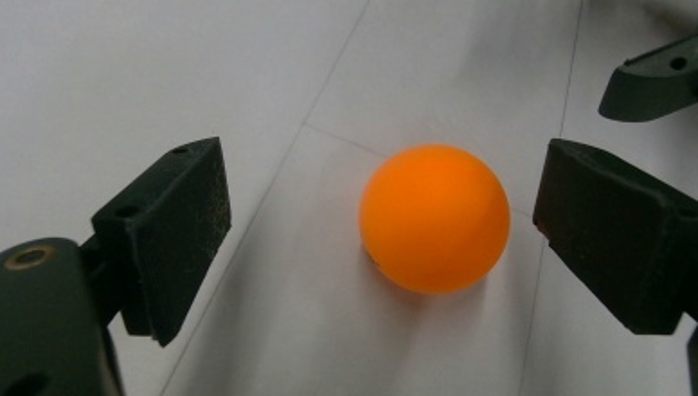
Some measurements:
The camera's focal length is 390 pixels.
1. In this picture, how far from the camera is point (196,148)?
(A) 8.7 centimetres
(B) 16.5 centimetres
A
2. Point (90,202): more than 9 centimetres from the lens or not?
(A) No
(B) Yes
B
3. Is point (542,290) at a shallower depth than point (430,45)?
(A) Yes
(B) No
A
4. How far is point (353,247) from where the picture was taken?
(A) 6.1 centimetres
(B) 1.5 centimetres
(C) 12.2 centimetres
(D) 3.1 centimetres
C
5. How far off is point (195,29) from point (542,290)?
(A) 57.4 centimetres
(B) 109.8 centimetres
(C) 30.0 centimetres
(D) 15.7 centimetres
D
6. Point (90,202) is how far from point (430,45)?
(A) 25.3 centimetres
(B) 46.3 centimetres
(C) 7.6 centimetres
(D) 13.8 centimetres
D
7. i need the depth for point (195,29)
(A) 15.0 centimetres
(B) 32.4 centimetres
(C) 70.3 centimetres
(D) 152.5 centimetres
A
